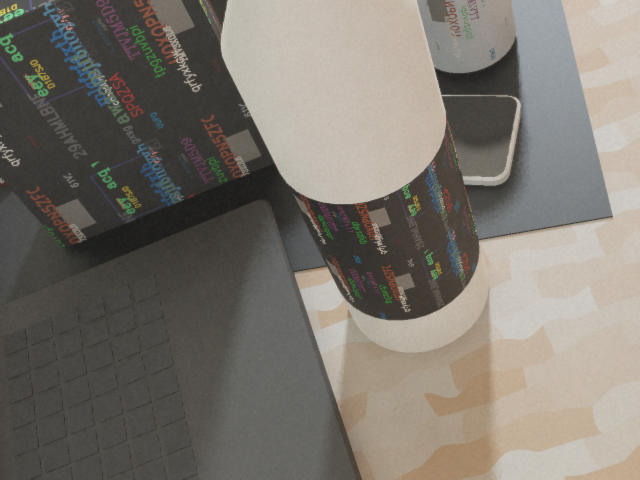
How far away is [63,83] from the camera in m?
0.602

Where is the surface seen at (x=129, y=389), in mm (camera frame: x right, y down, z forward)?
(-119, 93, 618)

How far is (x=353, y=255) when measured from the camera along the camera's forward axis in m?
0.510

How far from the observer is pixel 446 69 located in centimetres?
70.0

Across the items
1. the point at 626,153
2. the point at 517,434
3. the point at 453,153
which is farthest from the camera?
the point at 626,153

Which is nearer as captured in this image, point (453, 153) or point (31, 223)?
point (453, 153)

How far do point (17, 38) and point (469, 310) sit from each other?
0.304m

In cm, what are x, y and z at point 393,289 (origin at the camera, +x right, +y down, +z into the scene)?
(4.0, 2.7, 53.3)

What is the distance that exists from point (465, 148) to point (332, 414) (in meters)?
0.203

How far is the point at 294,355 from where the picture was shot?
600mm

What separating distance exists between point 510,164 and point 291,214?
0.493 ft

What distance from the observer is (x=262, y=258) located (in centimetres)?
64.7

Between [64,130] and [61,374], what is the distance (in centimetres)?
15.7

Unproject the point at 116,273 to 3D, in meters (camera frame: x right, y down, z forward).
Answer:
(-0.138, 0.023, 0.674)

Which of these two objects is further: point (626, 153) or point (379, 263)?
point (626, 153)

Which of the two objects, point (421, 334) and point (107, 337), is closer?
point (421, 334)

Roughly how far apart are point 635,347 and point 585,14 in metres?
0.266

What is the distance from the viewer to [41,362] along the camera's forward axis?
648 millimetres

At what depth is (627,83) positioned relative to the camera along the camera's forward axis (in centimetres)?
66.2

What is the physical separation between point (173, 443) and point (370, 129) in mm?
256

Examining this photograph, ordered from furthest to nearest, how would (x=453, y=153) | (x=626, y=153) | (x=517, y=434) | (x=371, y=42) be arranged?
(x=626, y=153) → (x=517, y=434) → (x=453, y=153) → (x=371, y=42)

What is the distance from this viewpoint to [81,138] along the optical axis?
2.098 feet

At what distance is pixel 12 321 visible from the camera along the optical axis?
67.6 cm
